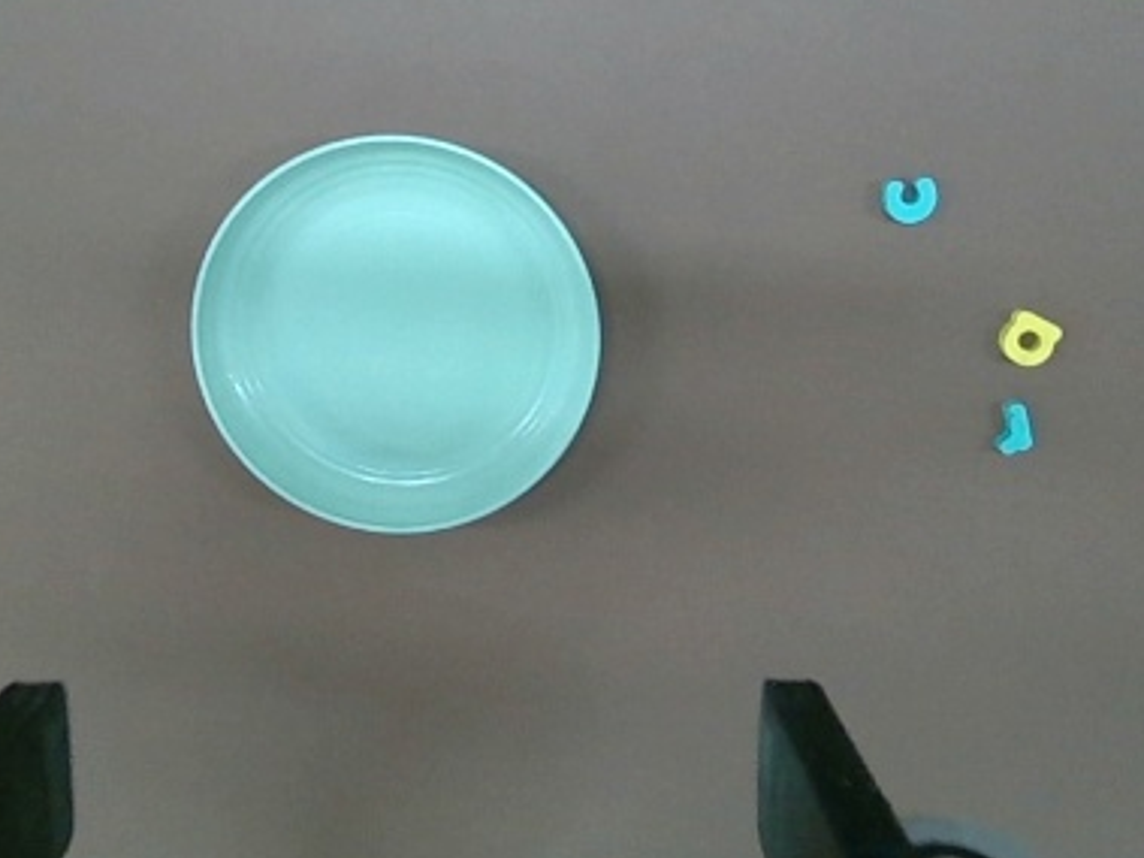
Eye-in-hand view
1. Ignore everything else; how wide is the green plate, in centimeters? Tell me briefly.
Best guess: 20 centimetres.
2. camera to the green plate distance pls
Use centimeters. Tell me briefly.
Approximately 58 centimetres.
